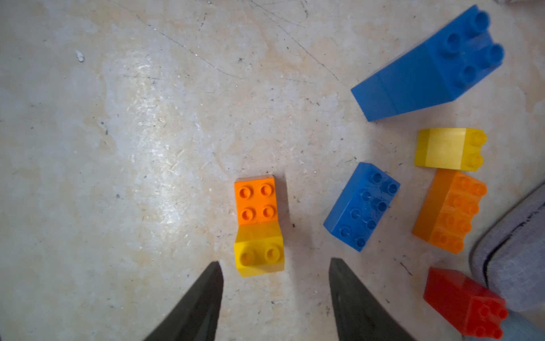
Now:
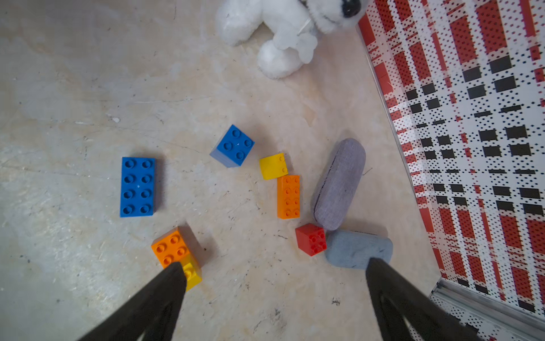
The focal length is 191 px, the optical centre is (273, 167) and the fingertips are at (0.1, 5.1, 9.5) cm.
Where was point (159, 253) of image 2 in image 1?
[241, 198]
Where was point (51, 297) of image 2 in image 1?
[113, 187]
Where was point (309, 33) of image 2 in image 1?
out of view
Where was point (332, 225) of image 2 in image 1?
[520, 302]
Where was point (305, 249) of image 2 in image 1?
[445, 312]
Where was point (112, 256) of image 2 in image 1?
[186, 173]
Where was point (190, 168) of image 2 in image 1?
[317, 99]
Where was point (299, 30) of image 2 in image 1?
out of view
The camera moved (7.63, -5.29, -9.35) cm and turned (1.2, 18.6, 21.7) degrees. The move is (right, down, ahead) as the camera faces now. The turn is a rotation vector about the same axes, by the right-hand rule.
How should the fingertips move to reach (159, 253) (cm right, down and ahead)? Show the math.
Match in image 1: (241, 198)
Lens distortion: small
Without the rotation = (241, 198) rotated by (-1.2, -18.6, -21.7) degrees = (189, 229)
Disparity in x = 189 − 159 = 30 px
Pixels from centre = 189 − 273 = -84 px
Depth = (focal length × move right − pixels from centre × move ahead) / disparity = (191 × 7.63 − (-84) × (-9.35)) / 30 = (1457.33 − 785.4) / 30 = 671.93 / 30 = 22.4 cm
Right of the camera ≈ -13.4 cm
Down from the camera ≈ 9.4 cm
From the fingertips = (right, down, depth) − fingertips = (-13.4, 9.4, 22.4) − (0.1, 5.1, 9.5) = (-13.5, 4.3, 12.9) cm
Is that point where the fingertips would close? no
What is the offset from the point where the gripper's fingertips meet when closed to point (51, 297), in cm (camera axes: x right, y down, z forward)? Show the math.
Match in image 1: (113, 187)
Lens distortion: small
Without the rotation = (113, 187) rotated by (-1.2, -18.6, -21.7) degrees = (-6, 300)
Disparity in x = -6 − 51 = -57 px
Pixels from centre = -6 − 273 = -279 px
Depth = (focal length × move right − pixels from centre × move ahead) / disparity = (191 × 7.63 − (-279) × (-9.35)) / (-57) = (1457.33 − 2608.65) / (-57) = -1151.32 / (-57) = 20.2 cm
Right of the camera ≈ -23.6 cm
Down from the camera ≈ 12.8 cm
From the fingertips = (right, down, depth) − fingertips = (-23.6, 12.8, 20.2) − (0.1, 5.1, 9.5) = (-23.7, 7.7, 10.7) cm
Is that point where the fingertips would close? no
